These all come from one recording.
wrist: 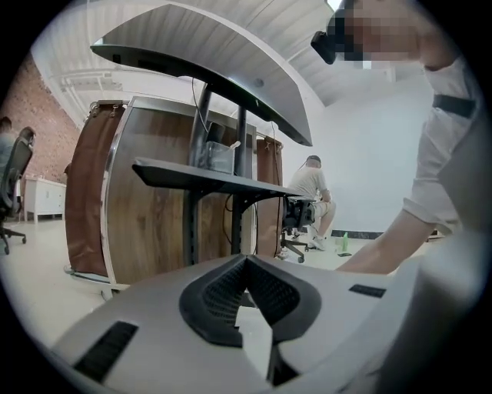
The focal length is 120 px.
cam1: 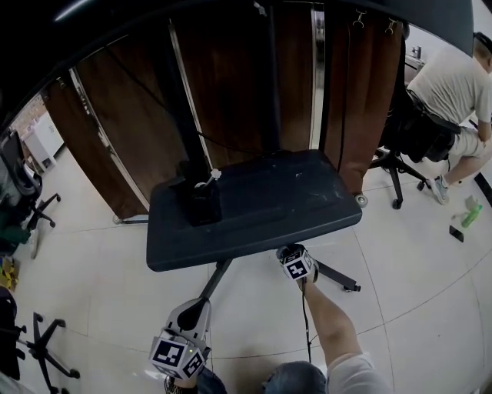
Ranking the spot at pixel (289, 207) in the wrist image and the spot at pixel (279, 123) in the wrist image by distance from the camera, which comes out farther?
The spot at pixel (289, 207) in the wrist image
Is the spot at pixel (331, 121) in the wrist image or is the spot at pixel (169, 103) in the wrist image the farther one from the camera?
The spot at pixel (331, 121) in the wrist image
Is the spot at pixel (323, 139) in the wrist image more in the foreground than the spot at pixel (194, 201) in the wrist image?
No
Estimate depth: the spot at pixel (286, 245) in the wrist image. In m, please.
About 1.25 metres
